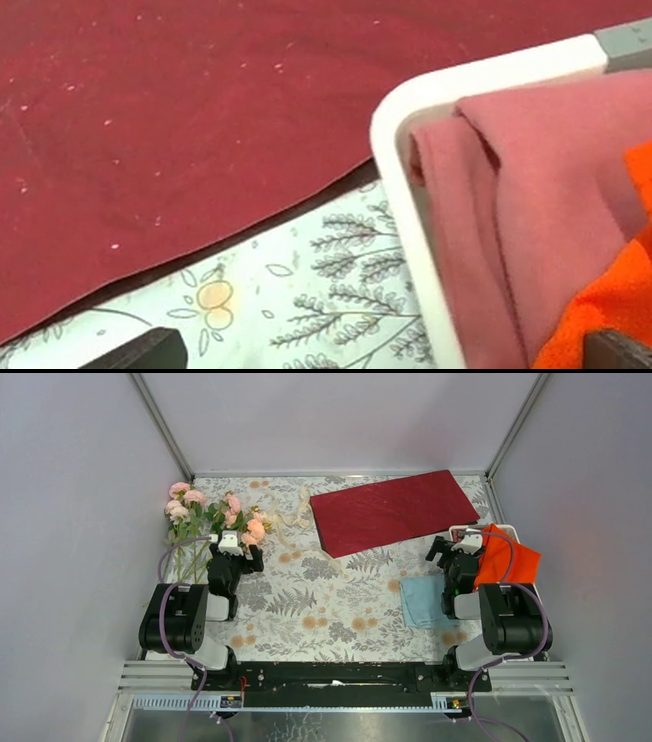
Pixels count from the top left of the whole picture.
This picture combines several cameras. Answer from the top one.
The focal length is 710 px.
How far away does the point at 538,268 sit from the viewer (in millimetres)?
149

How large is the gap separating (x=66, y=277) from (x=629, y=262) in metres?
0.201

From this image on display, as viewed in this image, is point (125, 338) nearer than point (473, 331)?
No

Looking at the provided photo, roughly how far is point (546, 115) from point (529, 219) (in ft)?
0.110

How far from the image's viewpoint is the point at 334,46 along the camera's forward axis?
12.46 inches

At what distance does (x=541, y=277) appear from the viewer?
148 millimetres

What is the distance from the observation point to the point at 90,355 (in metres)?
0.244

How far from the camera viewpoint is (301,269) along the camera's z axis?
0.828 ft

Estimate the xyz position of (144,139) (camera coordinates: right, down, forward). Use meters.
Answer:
(-0.073, -0.017, 0.299)

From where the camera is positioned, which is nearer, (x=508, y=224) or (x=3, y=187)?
(x=508, y=224)

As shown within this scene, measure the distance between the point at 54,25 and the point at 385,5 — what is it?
0.155 meters

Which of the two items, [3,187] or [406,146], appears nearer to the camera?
[406,146]

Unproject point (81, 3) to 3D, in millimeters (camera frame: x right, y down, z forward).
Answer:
(-116, -85, 357)

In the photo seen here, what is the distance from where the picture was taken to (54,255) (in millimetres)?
269

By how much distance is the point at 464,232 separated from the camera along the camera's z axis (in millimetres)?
161

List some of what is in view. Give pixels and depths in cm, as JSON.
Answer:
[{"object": "white tray", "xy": [416, 115], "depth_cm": 18.2}, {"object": "pink cloth", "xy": [567, 187], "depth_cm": 16.0}]

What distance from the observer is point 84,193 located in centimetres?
28.6

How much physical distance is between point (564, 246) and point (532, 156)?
2.5 cm
